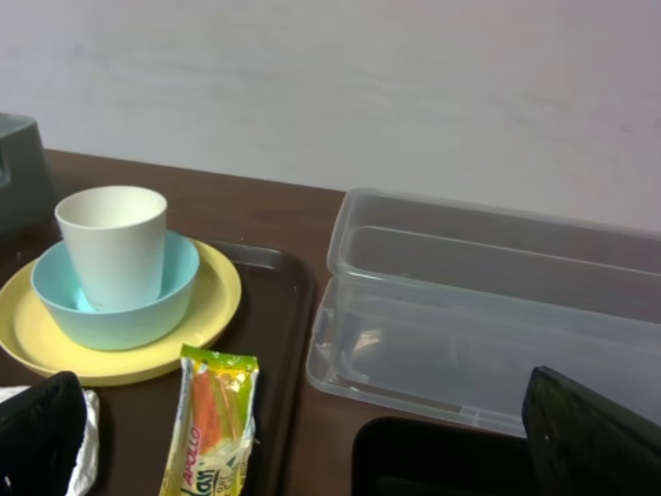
(1) Gripper yanks the snack wrapper at [211, 442] sideways, camera view: which way does it go, right or left?
Solution: right
(2) With x increasing rightward, is the step dx from the image centre to the light blue dish at [126, 329] positive?
Solution: no
